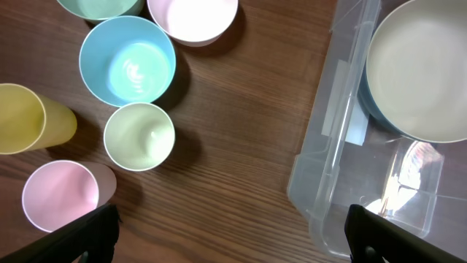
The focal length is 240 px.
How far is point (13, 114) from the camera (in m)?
0.29
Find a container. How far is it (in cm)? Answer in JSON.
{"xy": [363, 166], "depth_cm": 37.0}
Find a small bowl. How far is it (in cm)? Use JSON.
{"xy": [127, 54], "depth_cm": 34.4}
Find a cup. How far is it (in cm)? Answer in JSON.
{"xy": [70, 186], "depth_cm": 31.3}
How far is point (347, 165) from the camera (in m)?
0.37
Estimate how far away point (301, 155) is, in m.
0.35
